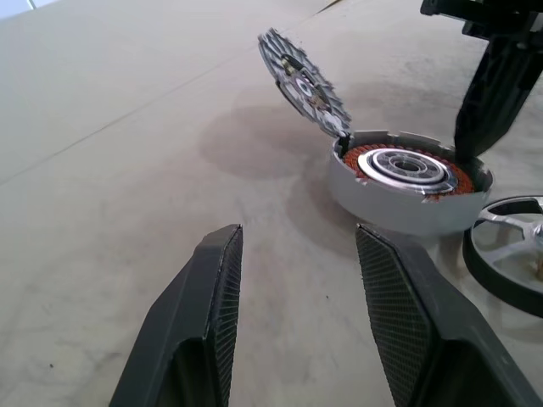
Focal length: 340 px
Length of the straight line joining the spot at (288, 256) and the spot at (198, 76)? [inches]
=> approx 9 inches
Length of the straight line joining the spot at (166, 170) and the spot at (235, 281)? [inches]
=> approx 8 inches
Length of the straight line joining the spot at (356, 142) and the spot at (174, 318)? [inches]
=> approx 8 inches
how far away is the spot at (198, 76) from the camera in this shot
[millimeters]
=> Estimated at 350 millimeters.
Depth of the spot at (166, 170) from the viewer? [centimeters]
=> The spot at (166, 170) sits about 26 centimeters away.
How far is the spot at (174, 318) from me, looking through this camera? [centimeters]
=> Its depth is about 6 centimeters.
